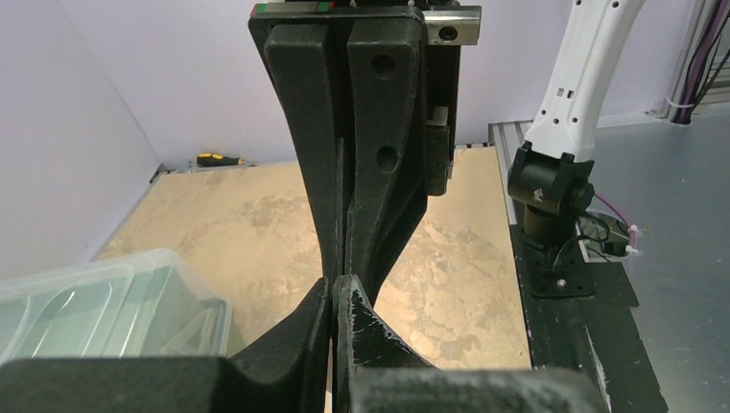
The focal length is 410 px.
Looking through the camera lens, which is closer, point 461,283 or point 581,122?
point 581,122

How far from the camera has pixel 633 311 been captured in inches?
18.02

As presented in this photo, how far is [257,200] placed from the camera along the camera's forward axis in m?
0.765

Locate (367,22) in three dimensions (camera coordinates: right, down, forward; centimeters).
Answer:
(0.1, -5.7, 12.8)

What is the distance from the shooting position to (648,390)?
396mm

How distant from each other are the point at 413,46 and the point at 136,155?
92.1 cm

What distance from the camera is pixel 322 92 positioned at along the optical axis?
137mm

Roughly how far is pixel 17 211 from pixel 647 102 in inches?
41.47

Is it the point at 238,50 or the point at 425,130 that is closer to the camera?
the point at 425,130

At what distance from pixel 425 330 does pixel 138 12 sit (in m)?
0.728

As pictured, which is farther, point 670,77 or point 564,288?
point 670,77

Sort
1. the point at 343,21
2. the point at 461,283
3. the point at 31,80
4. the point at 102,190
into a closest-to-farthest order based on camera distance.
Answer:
1. the point at 343,21
2. the point at 461,283
3. the point at 31,80
4. the point at 102,190

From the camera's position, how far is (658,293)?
1.539ft

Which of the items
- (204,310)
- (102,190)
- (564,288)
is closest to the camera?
(204,310)

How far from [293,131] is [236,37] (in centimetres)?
68.3

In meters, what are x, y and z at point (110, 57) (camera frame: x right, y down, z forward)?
(-0.497, -0.290, 0.798)

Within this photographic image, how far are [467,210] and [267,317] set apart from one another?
33.8 centimetres

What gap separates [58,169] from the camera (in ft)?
2.312

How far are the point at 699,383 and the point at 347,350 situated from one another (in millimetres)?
471

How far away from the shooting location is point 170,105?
85.7cm

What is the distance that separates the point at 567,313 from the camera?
1.552 feet

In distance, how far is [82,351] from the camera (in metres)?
0.299

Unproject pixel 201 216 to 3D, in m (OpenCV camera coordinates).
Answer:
(-0.303, 0.018, 0.762)
